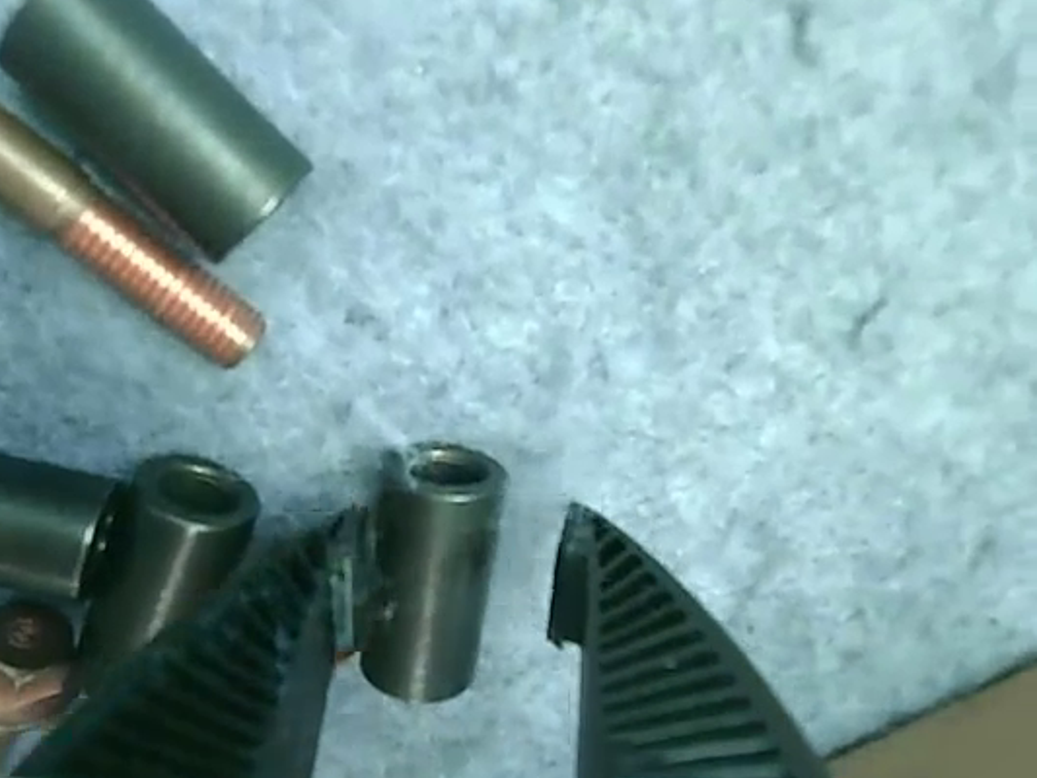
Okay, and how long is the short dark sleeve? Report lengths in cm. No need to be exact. 4 cm.
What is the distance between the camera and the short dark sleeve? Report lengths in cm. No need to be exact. 11 cm.
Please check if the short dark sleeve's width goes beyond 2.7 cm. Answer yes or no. No.
